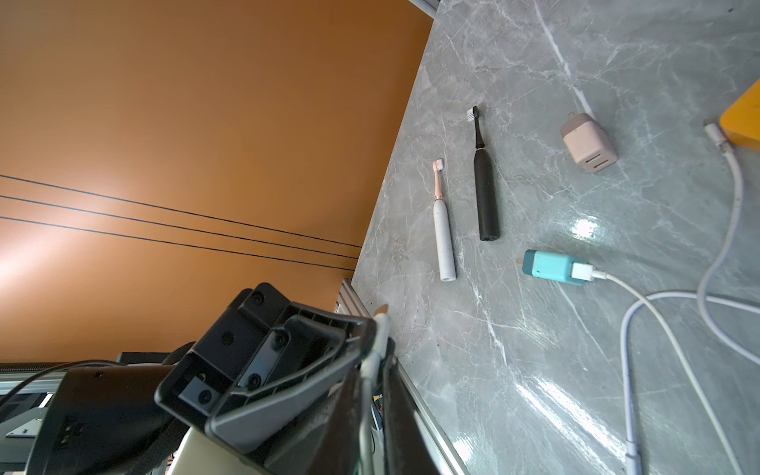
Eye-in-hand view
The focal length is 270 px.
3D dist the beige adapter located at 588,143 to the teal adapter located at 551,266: 4.7 inches
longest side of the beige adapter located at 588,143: 2.5 inches
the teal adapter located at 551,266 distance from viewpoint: 11.1 inches
